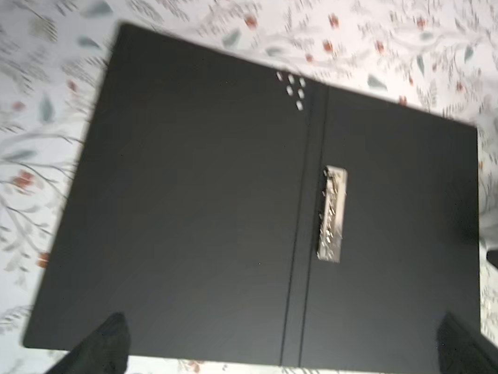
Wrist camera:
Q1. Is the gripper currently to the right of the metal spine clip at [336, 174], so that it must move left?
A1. No.

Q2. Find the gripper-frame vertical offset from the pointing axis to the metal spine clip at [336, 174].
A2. 11.0 cm down.

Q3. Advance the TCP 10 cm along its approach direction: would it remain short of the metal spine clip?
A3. Yes.

